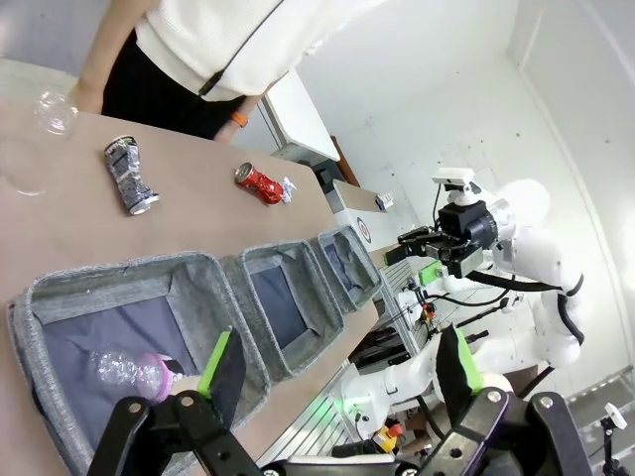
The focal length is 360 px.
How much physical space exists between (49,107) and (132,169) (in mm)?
172

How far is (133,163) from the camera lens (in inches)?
18.17

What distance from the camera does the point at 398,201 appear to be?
367.2 cm

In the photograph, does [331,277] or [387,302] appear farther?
[387,302]

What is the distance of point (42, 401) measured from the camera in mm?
230

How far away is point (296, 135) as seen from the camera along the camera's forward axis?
1349 mm

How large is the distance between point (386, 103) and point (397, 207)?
108.5 centimetres

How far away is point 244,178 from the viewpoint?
0.776 m

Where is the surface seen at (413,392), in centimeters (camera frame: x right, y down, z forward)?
(26.2, 42.8, 95.9)

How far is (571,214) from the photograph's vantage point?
9.744 ft

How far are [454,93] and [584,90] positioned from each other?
1450 mm

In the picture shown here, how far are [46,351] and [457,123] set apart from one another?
382.5 centimetres

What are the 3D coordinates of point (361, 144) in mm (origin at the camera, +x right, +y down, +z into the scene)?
(427, -1087, 3806)

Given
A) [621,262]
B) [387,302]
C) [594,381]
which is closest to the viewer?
[387,302]

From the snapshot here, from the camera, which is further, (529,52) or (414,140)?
(414,140)

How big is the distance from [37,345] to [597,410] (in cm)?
394.4

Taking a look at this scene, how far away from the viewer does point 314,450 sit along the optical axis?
81.9 cm

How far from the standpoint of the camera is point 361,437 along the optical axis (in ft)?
3.311

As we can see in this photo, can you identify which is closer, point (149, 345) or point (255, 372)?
point (149, 345)

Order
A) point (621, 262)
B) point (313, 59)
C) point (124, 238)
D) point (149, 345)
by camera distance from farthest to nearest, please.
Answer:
point (621, 262), point (313, 59), point (124, 238), point (149, 345)

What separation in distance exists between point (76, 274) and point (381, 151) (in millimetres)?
3696

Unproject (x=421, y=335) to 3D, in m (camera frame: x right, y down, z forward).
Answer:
(0.648, 0.601, 2.254)

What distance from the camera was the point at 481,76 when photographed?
328.5 centimetres
